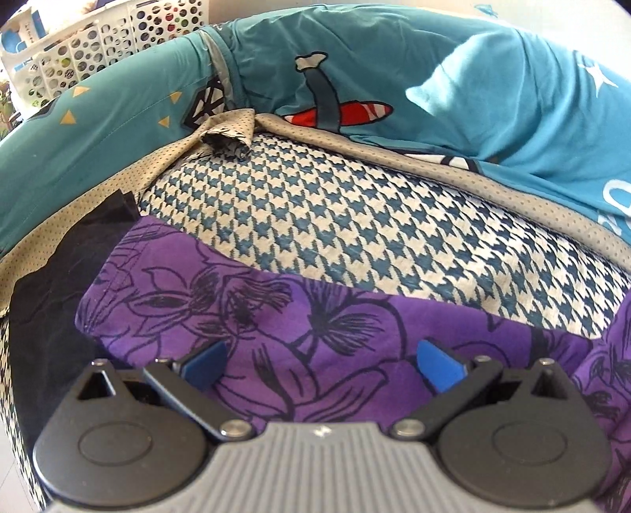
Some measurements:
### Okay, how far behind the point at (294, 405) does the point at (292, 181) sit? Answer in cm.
13.5 cm

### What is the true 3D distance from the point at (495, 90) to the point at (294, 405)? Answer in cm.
31.4 cm

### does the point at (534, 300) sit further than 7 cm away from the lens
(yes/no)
yes

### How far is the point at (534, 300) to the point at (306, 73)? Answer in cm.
35.0 cm

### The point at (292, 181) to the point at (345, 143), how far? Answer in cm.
7.7 cm

